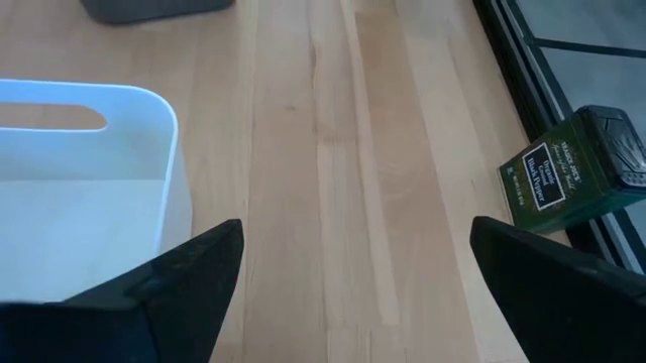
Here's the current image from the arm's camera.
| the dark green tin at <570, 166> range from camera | 8 inches. |
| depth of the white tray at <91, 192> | 8 inches. |
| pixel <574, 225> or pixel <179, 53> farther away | Pixel <179, 53>. |
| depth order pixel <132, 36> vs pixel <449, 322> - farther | Pixel <132, 36>. |
